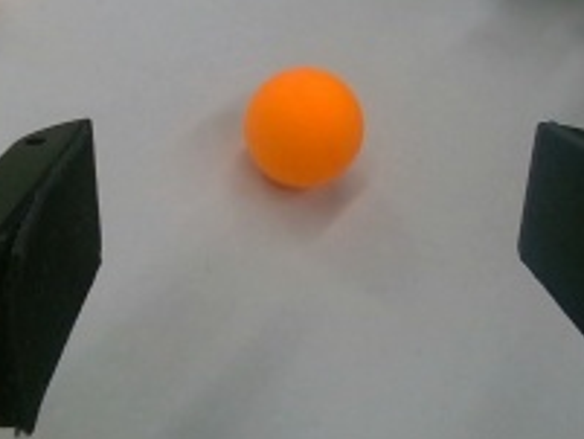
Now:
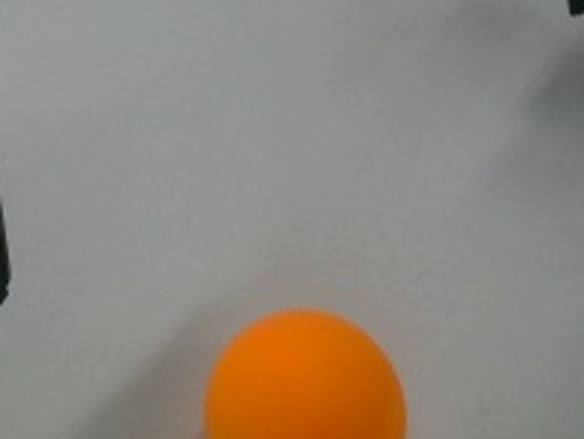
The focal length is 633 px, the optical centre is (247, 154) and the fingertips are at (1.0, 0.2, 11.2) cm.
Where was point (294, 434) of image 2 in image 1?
[300, 128]
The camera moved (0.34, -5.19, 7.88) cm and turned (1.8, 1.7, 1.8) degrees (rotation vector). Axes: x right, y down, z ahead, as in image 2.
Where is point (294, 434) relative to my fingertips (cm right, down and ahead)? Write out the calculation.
Match in image 1: (300, 128)
Lens distortion: small
Without the rotation = (300, 128) rotated by (-1.8, -1.7, -1.8) degrees = (281, 147)
Shift in y = 147 - 434 = -287 px
Pixels from centre = 147 - 154 = -7 px
Depth = (focal length · move down - pixels from centre · move ahead) / shift = (633 · (-5.19) - (-7) · 7.88) / (-287) = (-3285.27 - (-55.16)) / (-287) = -3230.11 / (-287) = 11.3 cm
Right of the camera = (x - centre x) · depth / focal length = (294 - 247) · 11.3 / 633 = 0.8 cm
Down from the camera = (y - centre y) · depth / focal length = (434 - 154) · 11.3 / 633 = 5.0 cm
Offset = (right, down, depth) - fingertips = (0.8, 5.0, 11.3) - (1.0, 0.2, 11.2) = (-0.2, 4.8, 0.1) cm
If I closed now, would that point be between the fingertips? no
